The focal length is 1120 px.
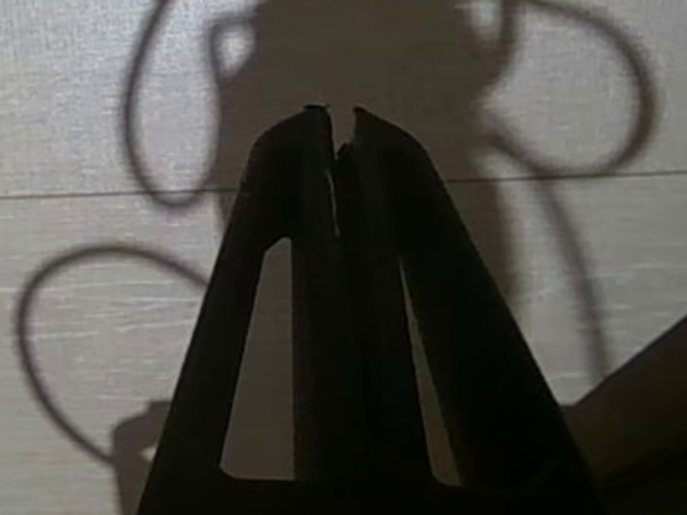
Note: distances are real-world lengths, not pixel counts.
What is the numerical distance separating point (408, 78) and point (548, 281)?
11.1cm

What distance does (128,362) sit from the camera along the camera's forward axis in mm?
499

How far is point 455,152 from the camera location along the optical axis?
46.8cm

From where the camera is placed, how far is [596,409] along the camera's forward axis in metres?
0.525

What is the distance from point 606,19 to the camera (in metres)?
0.449

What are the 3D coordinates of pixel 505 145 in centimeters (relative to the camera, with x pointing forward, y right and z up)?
(46.8, 6.5, 4.7)

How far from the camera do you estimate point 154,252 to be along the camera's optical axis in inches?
18.75

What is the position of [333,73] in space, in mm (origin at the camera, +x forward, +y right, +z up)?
(449, -5, 75)

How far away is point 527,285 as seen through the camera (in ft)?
1.626

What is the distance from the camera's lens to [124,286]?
48.2cm

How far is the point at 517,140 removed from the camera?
0.467m

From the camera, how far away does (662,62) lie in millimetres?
458

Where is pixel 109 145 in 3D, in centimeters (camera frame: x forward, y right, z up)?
(45.4, -9.8, 4.7)
